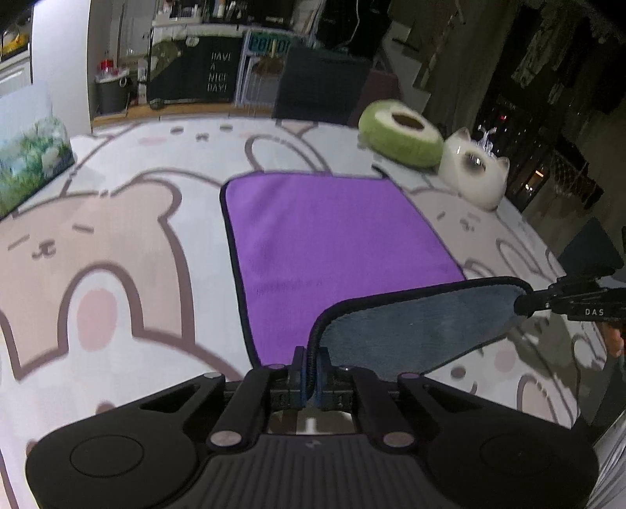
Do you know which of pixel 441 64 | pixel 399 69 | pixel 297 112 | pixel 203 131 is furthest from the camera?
pixel 441 64

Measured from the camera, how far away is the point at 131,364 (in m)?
0.19

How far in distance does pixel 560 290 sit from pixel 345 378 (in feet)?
1.00

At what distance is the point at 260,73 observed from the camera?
1513 mm

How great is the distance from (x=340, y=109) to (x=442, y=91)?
2108mm

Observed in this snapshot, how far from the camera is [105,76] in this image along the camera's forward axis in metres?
1.13

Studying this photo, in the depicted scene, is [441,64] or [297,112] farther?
[441,64]

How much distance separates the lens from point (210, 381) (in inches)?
3.61

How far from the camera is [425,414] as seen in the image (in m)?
0.07

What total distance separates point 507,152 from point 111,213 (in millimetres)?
3191

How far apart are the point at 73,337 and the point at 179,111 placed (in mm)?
1924

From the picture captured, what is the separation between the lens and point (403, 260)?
0.34 m

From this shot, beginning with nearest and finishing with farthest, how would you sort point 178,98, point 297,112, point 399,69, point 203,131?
point 203,131 < point 297,112 < point 178,98 < point 399,69

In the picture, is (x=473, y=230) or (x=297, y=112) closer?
(x=473, y=230)

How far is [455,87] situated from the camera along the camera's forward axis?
227.0 cm

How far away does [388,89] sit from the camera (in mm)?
1619

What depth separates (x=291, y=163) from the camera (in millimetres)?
414

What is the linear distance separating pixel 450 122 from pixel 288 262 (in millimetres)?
3147

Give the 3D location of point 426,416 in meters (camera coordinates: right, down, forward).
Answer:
(0.031, 0.035, 0.070)

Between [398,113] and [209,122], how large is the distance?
1.180 feet

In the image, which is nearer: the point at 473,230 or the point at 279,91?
the point at 473,230

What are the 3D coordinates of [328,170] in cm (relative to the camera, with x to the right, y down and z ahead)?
(2.4, -18.0, 42.8)

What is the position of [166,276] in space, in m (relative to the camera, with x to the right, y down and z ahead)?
(-0.135, -0.009, 0.245)
